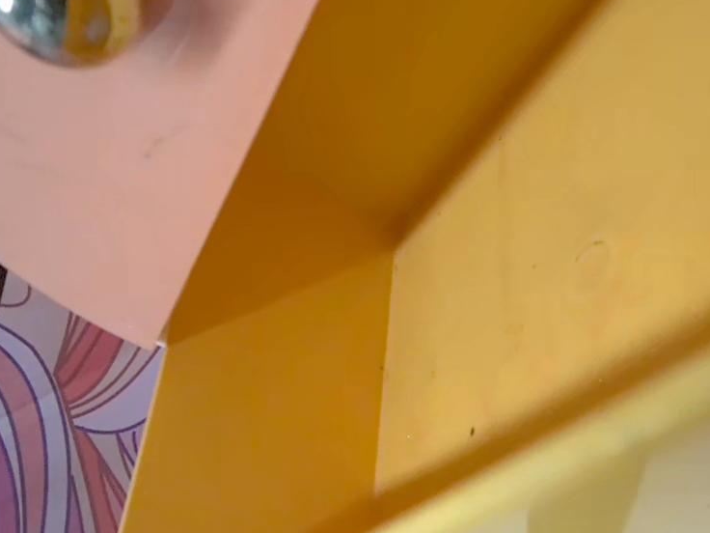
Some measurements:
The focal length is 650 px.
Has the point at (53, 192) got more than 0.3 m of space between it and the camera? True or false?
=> False.
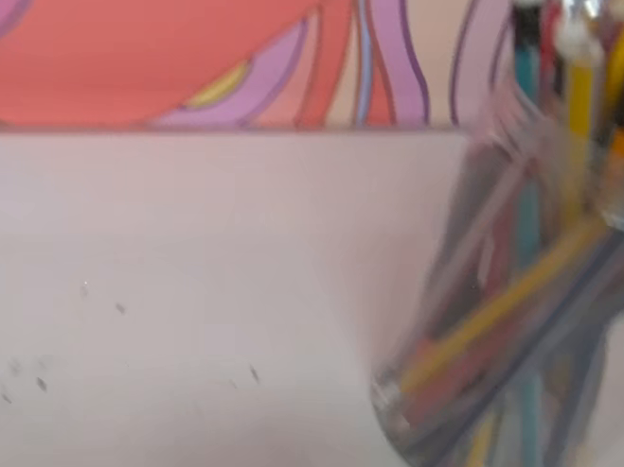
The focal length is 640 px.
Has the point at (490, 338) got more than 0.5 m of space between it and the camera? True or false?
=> False.
